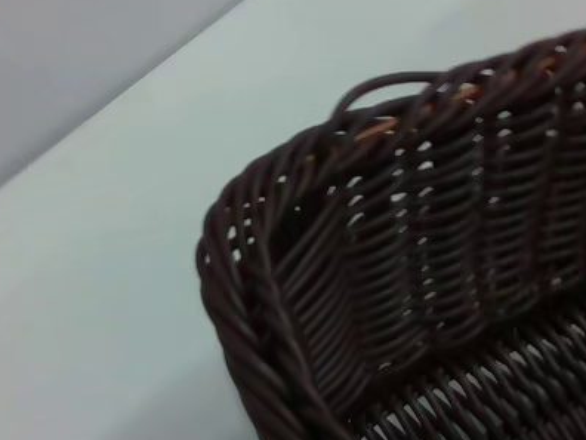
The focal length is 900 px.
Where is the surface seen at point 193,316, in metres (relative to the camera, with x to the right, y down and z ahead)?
(-0.048, 0.047, 0.431)

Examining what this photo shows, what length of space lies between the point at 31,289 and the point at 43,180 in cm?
6.7

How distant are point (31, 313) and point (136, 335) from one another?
5.8 cm

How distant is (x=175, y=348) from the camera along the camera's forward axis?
1.387 ft

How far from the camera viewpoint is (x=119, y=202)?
46.6cm

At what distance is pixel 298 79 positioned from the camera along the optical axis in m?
0.49

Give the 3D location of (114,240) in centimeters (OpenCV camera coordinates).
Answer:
(-9.1, 1.0, 45.4)

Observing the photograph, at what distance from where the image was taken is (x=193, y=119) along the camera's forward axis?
19.22 inches

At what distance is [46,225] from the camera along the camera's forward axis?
18.38 inches

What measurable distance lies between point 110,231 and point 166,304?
5.3cm

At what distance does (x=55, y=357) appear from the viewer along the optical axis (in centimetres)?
42.8

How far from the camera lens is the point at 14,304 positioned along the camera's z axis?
447 millimetres

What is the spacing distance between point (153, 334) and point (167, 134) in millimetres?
117

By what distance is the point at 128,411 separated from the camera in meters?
0.41

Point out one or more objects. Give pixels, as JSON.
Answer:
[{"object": "brown basket", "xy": [418, 334]}]
